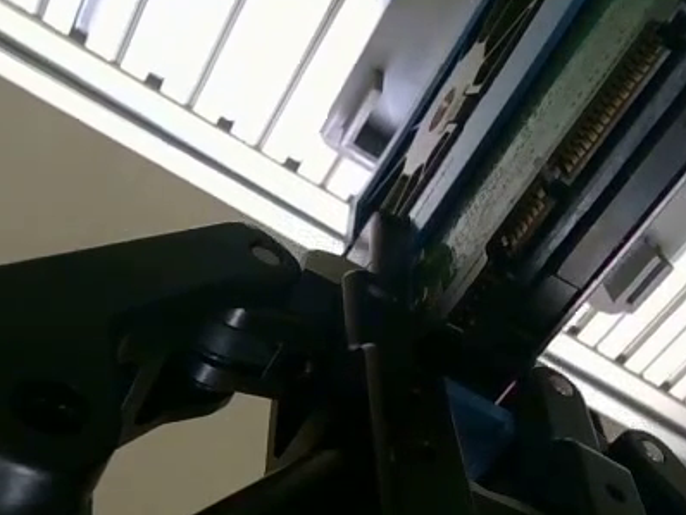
Q1. Is the point at [519, 243] located more distant from the camera compared to the point at [78, 183]?
A1. no

Q2. Report the depth value at the point at [30, 112]. Answer in millimeters.
A2. about 382 mm

Q3. At what distance from the camera does the point at [538, 204] appear? Answer in millimeters.
A3. about 115 mm

